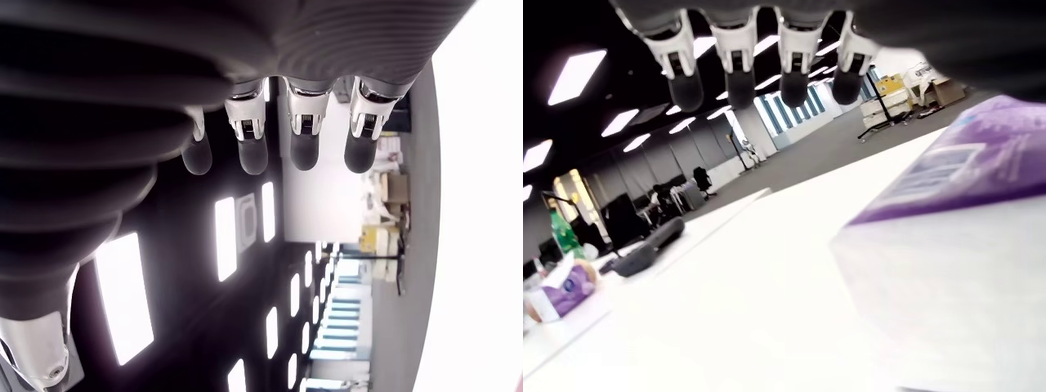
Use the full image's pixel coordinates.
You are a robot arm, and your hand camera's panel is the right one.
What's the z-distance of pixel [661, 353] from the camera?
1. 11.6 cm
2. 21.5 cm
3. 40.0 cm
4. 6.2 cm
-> 2
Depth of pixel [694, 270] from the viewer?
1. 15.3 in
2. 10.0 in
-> 1
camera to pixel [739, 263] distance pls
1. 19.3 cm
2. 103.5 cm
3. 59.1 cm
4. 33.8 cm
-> 4
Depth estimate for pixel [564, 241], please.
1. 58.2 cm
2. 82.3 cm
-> 2
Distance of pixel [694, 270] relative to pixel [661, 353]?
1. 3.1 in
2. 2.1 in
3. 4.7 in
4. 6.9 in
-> 4
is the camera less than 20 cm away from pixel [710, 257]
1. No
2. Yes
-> 1
